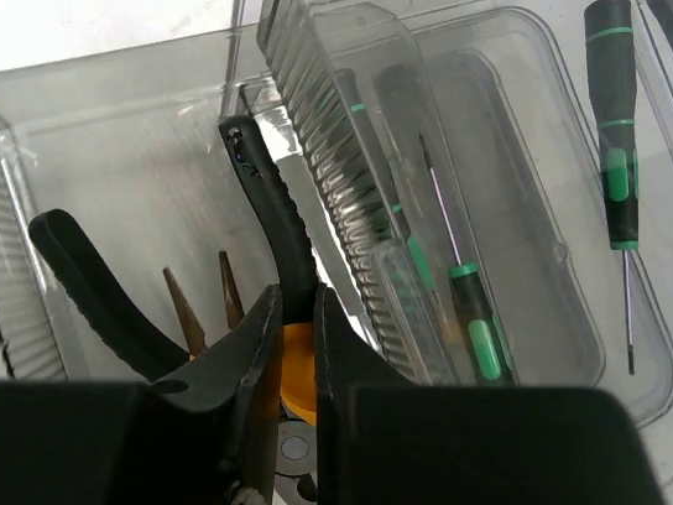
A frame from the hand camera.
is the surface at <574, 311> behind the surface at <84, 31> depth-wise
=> Yes.
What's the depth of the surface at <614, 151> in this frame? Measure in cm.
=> Around 18.6 centimetres.
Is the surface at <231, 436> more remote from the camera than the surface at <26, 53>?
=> No.
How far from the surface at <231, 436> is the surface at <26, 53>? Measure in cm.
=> Around 26.4 centimetres.
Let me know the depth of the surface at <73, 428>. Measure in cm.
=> Around 3.2 centimetres.
